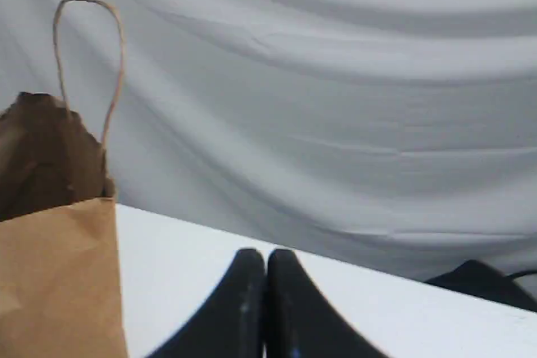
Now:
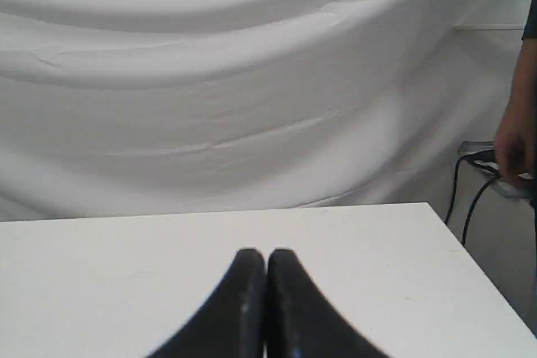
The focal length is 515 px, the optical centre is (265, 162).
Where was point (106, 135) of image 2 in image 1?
[295, 119]
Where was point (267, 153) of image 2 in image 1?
[457, 172]
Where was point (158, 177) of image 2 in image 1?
[335, 168]
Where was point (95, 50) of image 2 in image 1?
[305, 36]
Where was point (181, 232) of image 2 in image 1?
[359, 291]
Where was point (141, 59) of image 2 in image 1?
[348, 53]
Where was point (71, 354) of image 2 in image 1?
out of view
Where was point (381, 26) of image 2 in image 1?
out of view
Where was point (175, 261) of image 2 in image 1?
hidden
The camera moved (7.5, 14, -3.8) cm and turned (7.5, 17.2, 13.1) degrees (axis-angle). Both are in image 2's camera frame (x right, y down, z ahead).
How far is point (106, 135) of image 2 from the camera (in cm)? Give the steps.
In image 1: (295, 119)
Lens distortion: small
Without the rotation = (295, 119) rotated by (-7.5, -17.2, -13.1) degrees = (136, 198)
Disparity in y = 198 - 135 = 63 px
Pixels from centre = 198 - 162 = 36 px
Depth = (focal length * move down - pixels from centre * move ahead) / disparity = (515 * 14 - 36 * (-3.8)) / 63 = (7210 - (-136.8)) / 63 = 7346.8 / 63 = 116.6 cm
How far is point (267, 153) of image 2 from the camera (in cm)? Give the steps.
In image 1: (457, 172)
Lens distortion: small
Without the rotation = (457, 172) rotated by (-7.5, -17.2, -13.1) degrees = (301, 213)
Disparity in y = 213 - 153 = 60 px
Pixels from centre = 213 - 162 = 51 px
Depth = (focal length * move down - pixels from centre * move ahead) / disparity = (515 * 14 - 51 * (-3.8)) / 60 = (7210 - (-193.8)) / 60 = 7403.8 / 60 = 123.4 cm
